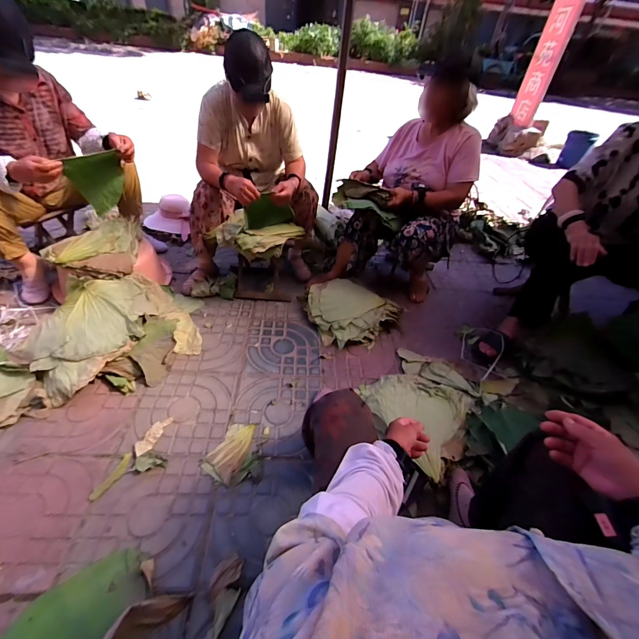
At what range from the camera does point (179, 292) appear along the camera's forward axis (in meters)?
1.47

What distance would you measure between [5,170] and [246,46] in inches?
36.93

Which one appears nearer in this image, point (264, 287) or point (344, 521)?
point (344, 521)

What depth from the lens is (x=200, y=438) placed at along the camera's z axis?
3.219 ft

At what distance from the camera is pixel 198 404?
106.7 centimetres

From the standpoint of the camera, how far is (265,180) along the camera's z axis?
1511 mm

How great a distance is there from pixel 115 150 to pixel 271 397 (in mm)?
1106

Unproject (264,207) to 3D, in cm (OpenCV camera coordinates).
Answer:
(-21.8, -44.8, 128.6)

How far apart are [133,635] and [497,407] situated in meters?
1.07

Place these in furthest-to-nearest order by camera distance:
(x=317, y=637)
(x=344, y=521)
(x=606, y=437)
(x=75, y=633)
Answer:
(x=75, y=633) → (x=606, y=437) → (x=344, y=521) → (x=317, y=637)

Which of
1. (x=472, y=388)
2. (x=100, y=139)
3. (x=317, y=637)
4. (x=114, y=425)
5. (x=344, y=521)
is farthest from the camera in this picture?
(x=100, y=139)

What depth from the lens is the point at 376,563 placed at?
273 mm

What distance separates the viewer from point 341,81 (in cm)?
155.9

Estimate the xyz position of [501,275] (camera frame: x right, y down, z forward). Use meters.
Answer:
(1.015, -0.246, 1.800)

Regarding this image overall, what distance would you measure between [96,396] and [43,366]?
20.2 cm

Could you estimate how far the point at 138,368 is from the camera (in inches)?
43.13

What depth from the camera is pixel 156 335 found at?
1174 mm

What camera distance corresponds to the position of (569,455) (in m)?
0.49

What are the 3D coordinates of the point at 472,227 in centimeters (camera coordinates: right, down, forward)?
(94.3, -56.7, 199.0)

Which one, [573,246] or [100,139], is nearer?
[573,246]

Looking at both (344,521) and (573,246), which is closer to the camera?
(344,521)

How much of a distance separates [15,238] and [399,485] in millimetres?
1584

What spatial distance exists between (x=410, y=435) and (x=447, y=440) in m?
0.49
